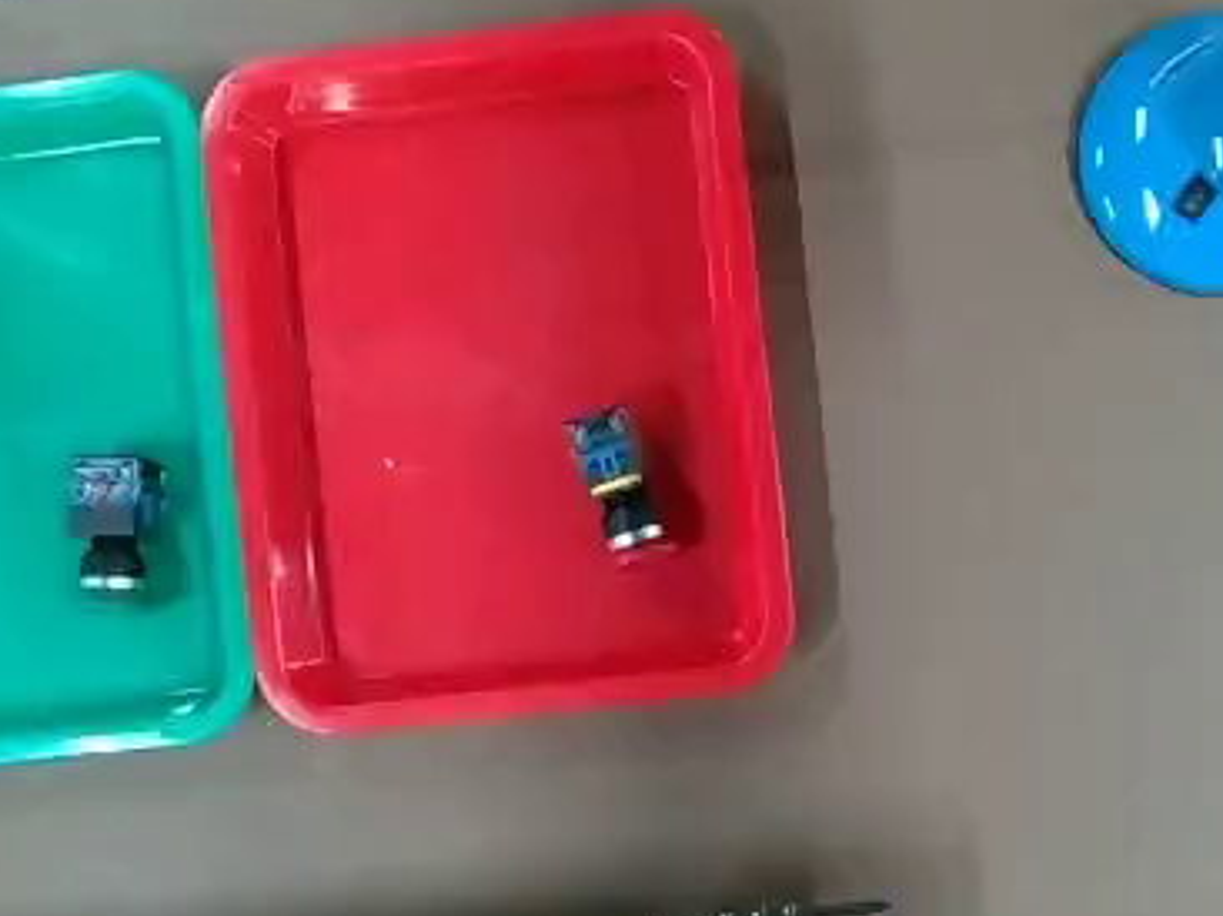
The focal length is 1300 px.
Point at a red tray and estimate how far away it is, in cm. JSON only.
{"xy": [482, 232], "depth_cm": 65.2}
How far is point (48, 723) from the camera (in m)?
0.65
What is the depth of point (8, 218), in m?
0.66
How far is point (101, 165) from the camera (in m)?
0.66
